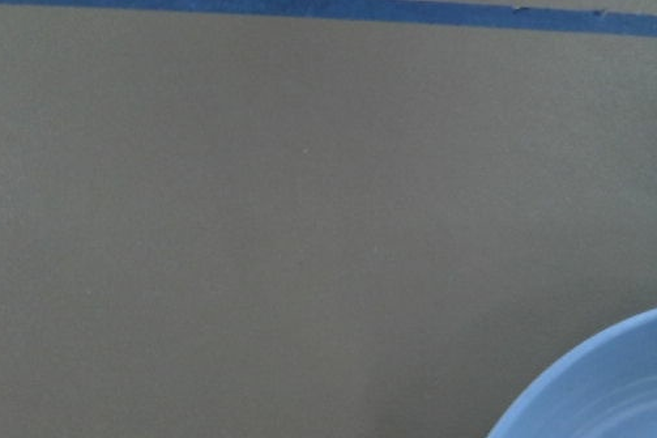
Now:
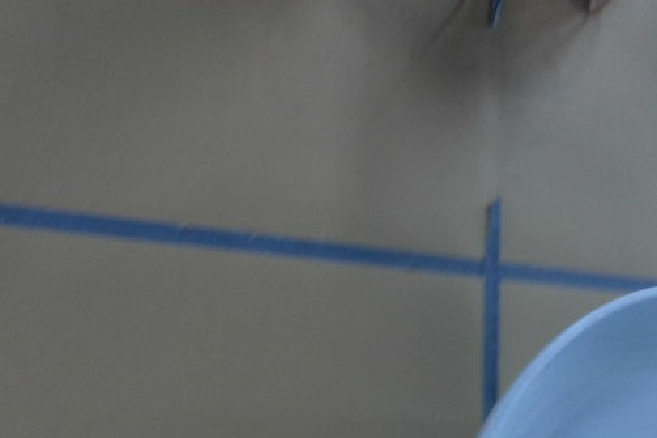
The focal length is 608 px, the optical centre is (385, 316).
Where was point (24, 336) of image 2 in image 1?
[356, 146]
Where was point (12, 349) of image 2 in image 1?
[345, 163]
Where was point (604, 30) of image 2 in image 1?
out of view
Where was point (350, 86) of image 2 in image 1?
out of view
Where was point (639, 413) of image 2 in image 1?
out of view
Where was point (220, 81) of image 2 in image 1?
out of view
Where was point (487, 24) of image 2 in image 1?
out of view
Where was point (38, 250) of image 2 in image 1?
[356, 43]
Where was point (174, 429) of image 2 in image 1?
[558, 257]
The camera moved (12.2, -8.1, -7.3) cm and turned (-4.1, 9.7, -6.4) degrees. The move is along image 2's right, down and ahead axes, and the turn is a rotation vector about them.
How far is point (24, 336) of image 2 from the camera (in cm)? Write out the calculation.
Same point in image 1: (356, 146)
Lens distortion: small
Corrected for the turn = (356, 146) rotated by (4.1, -9.7, 6.4) degrees = (272, 86)
Shift in y = 86 - 336 = -250 px
Pixels from centre = 86 - 316 = -230 px
Depth = (focal length * move down - pixels from centre * move ahead) / shift = (608 * (-8.1) - (-230) * (-7.3)) / (-250) = (-4924.8 - 1679) / (-250) = -6603.8 / (-250) = 26.4 cm
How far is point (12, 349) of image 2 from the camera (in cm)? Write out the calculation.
Same point in image 1: (345, 163)
Lens distortion: small
Corrected for the turn = (345, 163) rotated by (4.1, -9.7, 6.4) degrees = (258, 102)
Shift in y = 102 - 349 = -247 px
Pixels from centre = 102 - 316 = -214 px
Depth = (focal length * move down - pixels from centre * move ahead) / shift = (608 * (-8.1) - (-214) * (-7.3)) / (-247) = (-4924.8 - 1562.2) / (-247) = -6487 / (-247) = 26.3 cm
